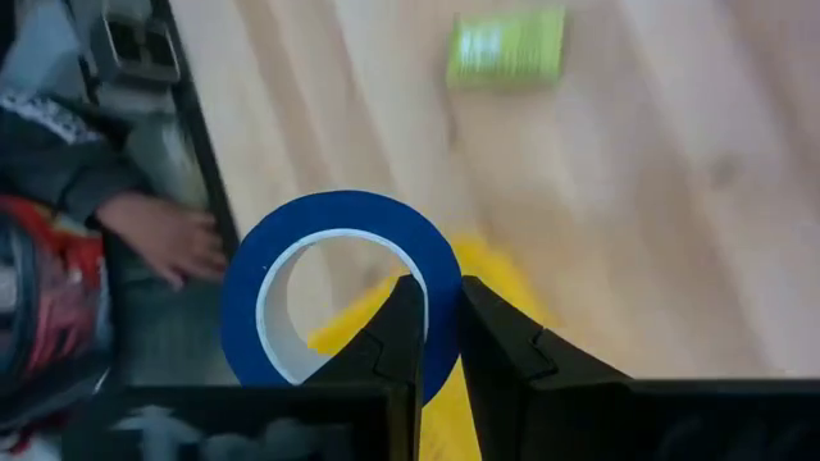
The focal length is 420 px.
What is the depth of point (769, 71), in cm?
15.5
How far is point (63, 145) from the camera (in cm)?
52.8
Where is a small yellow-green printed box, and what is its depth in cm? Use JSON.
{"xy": [505, 46], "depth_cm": 18.8}
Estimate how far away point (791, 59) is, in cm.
15.2
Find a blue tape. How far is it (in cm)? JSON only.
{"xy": [346, 213], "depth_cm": 10.1}
